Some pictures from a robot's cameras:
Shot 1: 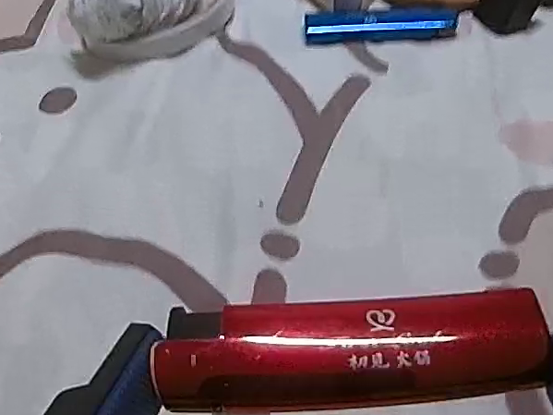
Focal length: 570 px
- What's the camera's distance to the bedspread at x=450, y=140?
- The camera sees the bedspread at x=450, y=140 at a depth of 236 millimeters.
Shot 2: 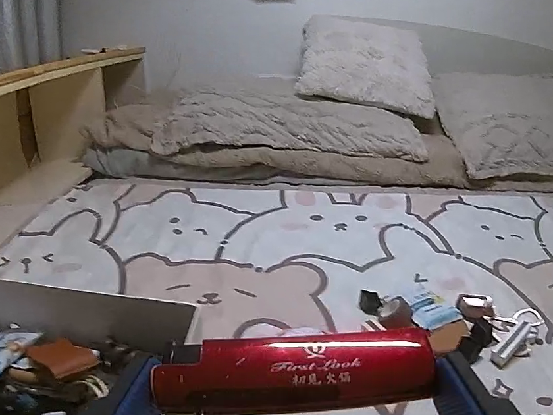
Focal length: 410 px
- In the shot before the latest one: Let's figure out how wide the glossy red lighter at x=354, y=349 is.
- Width-wise, the glossy red lighter at x=354, y=349 comes in at 22 millimeters.
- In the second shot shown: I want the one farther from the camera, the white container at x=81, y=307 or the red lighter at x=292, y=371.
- Comparing the red lighter at x=292, y=371 and the white container at x=81, y=307, the more distant object is the white container.
